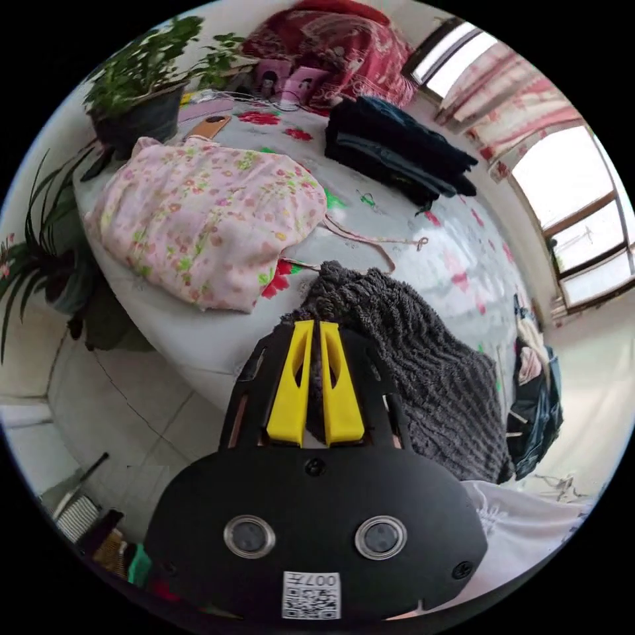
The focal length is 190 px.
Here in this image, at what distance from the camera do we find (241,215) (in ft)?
0.662

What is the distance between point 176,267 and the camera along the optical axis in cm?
17.9

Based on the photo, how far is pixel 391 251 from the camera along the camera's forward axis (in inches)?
15.62

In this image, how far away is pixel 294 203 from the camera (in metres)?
0.243

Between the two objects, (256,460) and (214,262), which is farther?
(214,262)

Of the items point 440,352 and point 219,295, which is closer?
point 219,295

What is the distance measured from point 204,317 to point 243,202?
0.164 metres

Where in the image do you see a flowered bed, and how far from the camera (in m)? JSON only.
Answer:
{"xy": [404, 218], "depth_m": 0.458}

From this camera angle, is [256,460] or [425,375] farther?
[425,375]

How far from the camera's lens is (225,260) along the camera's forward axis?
0.629 feet

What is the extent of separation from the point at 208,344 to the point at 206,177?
0.254 meters

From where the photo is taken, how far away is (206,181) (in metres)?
0.200

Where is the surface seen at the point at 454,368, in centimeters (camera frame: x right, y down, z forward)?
(27.4, 9.4, 31.7)

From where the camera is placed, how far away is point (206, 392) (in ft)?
0.724

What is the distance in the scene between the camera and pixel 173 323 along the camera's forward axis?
0.208 metres

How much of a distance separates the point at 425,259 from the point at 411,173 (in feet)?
0.944

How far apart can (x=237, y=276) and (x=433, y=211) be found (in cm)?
74.1

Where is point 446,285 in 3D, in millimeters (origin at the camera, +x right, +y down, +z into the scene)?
(366, -107, 465)

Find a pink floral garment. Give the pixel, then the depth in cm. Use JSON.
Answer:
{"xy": [205, 218], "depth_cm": 18.2}
